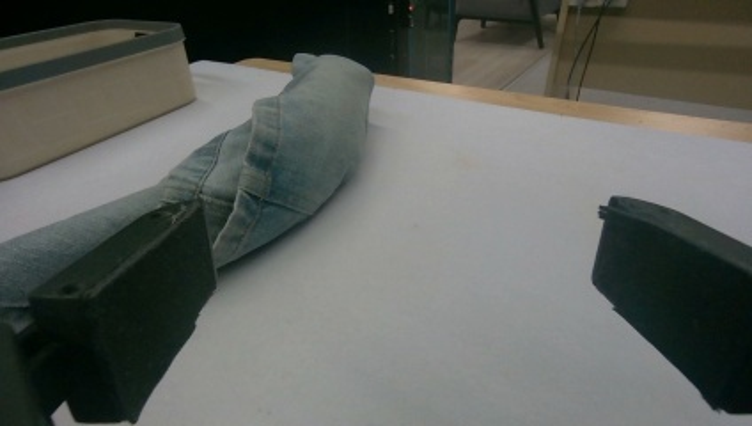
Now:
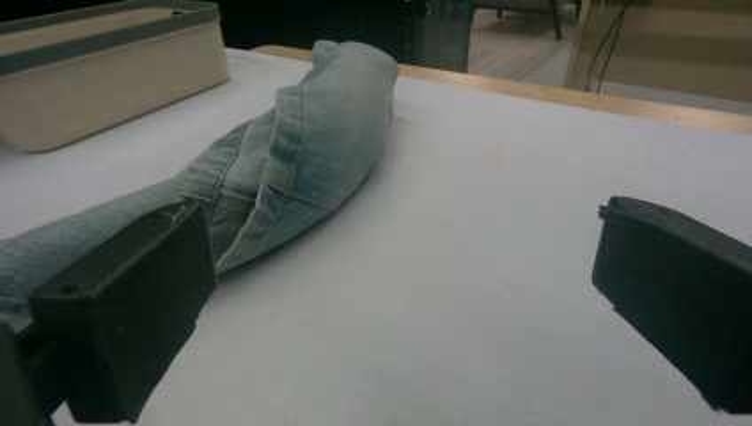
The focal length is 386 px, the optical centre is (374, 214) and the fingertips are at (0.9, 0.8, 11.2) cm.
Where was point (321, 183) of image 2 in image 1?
[297, 188]
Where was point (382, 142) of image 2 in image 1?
[357, 149]
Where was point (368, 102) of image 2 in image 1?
[342, 111]
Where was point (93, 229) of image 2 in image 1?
[77, 235]
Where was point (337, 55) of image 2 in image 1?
[314, 68]
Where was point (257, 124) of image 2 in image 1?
[235, 133]
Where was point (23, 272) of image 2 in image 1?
[11, 276]
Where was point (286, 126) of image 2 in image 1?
[262, 135]
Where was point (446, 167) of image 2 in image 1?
[419, 172]
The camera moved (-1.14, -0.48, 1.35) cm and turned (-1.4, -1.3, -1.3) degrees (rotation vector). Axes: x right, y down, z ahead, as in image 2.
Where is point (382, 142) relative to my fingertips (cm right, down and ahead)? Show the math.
Match in image 1: (357, 149)
Lens distortion: small
Corrected for the turn = (357, 149) rotated by (1.4, 1.3, 1.3) degrees = (367, 139)
Shift in x = 367 - 382 = -15 px
Pixels from centre = 367 - 374 = -7 px
Depth = (focal length × move right - pixels from centre × move ahead) / shift = (386 × (-1.14) - (-7) × 1.35) / (-15) = (-440.04 - (-9.45)) / (-15) = -430.59 / (-15) = 28.7 cm
Right of the camera = (x - centre x) × depth / focal length = (382 - 374) × 28.7 / 386 = 0.6 cm
Down from the camera = (y - centre y) × depth / focal length = (142 - 214) × 28.7 / 386 = -5.4 cm
From the fingertips = (right, down, depth) - fingertips = (0.6, -5.4, 28.7) - (0.9, 0.8, 11.2) = (-0.3, -6.2, 17.5) cm
Would the fingertips close on that exact spot? no
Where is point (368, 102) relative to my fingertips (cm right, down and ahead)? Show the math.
Match in image 1: (342, 111)
Lens distortion: small
Corrected for the turn = (342, 111) rotated by (1.4, 1.3, 1.3) degrees = (353, 100)
Shift in x = 353 - 368 = -15 px
Pixels from centre = 353 - 374 = -21 px
Depth = (focal length × move right - pixels from centre × move ahead) / shift = (386 × (-1.14) - (-21) × 1.35) / (-15) = (-440.04 - (-28.35)) / (-15) = -411.69 / (-15) = 27.4 cm
Right of the camera = (x - centre x) × depth / focal length = (368 - 374) × 27.4 / 386 = -0.4 cm
Down from the camera = (y - centre y) × depth / focal length = (102 - 214) × 27.4 / 386 = -8.0 cm
From the fingertips = (right, down, depth) - fingertips = (-0.4, -8.0, 27.4) - (0.9, 0.8, 11.2) = (-1.3, -8.8, 16.2) cm
Would the fingertips close on that exact spot? no
